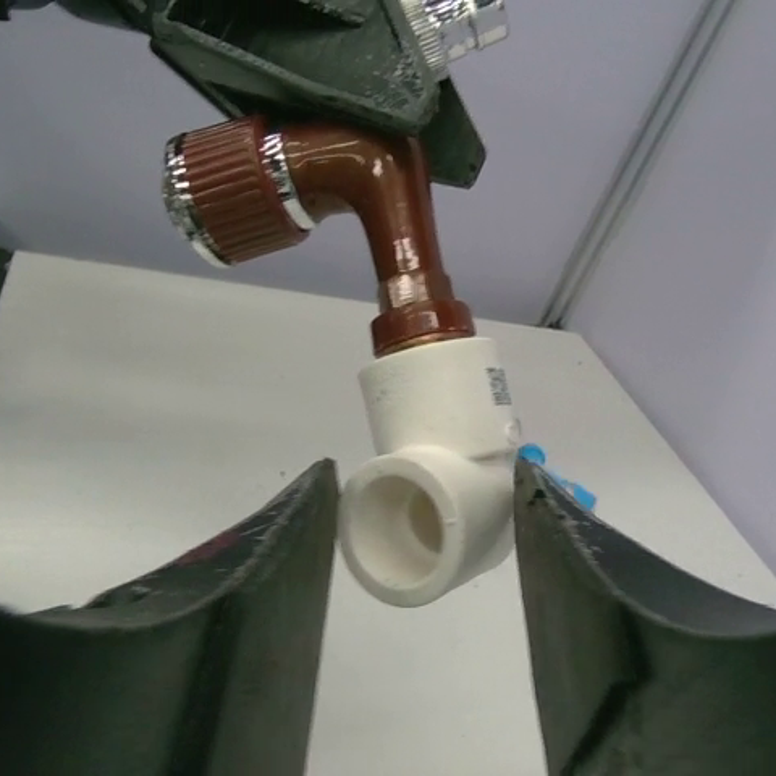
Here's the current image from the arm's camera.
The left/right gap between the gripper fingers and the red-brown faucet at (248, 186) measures 4.8 cm left.
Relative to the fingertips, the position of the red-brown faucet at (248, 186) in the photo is higher.
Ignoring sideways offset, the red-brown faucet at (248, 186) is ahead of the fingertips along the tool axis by 7.0 cm.
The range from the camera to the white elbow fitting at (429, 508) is 14.5 cm.
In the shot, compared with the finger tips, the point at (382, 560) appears lower.
